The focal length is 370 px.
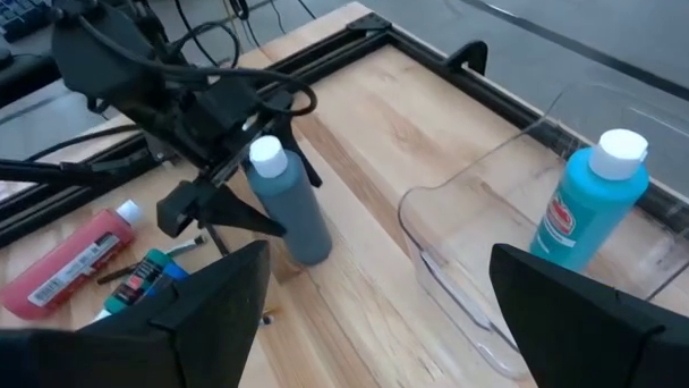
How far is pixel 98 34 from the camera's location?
25.6 cm

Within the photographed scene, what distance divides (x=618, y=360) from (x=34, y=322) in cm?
55.9

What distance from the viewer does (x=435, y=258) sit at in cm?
39.1

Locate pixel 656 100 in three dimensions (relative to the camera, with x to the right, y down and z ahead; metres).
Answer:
(1.355, -0.405, 1.576)

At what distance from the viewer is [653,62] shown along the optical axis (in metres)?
1.72

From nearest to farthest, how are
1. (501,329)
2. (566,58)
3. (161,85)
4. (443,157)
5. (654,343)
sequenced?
(654,343), (161,85), (501,329), (443,157), (566,58)

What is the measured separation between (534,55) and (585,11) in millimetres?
494

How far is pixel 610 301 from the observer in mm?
69

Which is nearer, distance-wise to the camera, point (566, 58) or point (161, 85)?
point (161, 85)

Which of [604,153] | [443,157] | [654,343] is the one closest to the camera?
[654,343]

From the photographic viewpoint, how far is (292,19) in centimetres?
255.8

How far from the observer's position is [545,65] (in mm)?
1834

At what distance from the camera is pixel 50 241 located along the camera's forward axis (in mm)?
500

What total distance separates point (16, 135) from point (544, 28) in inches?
123.06

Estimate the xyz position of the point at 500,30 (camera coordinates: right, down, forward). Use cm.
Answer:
(88.6, -93.0, 207.5)

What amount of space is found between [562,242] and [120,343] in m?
0.33

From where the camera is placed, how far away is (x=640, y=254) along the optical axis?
0.36m

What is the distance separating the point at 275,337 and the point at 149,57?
0.901 ft

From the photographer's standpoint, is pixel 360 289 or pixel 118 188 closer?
pixel 360 289

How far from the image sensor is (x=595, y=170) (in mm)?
248

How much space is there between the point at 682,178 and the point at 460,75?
290mm

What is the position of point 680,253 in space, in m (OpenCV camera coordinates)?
(0.324, 0.058, 0.350)

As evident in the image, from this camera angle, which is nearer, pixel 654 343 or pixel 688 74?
pixel 654 343
